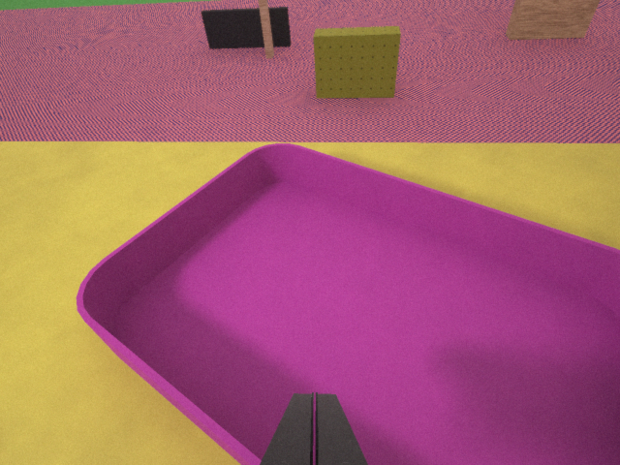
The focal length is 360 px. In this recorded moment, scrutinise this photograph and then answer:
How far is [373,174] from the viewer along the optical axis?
0.284 metres

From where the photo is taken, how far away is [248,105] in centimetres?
213.6

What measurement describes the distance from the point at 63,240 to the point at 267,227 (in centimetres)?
17.8

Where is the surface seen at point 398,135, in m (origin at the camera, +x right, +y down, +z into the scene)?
(0.440, -0.484, 1.802)

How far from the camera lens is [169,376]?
219 millimetres

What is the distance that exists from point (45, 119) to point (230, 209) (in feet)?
8.126

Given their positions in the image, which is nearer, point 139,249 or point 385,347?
point 385,347

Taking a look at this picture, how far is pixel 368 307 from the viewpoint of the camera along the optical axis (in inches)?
9.60

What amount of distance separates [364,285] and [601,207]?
21.6 cm

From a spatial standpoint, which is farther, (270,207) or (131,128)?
(131,128)

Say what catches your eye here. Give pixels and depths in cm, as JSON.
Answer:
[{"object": "tray", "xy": [368, 316], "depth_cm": 23.9}]

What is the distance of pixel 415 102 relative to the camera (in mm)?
2034

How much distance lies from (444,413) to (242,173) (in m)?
0.230

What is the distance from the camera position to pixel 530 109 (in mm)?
1896

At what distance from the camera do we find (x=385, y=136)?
1.803m

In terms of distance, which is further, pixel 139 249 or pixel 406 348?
pixel 139 249

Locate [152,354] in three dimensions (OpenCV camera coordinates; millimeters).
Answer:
(-100, 77, 229)

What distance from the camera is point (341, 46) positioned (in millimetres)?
1917
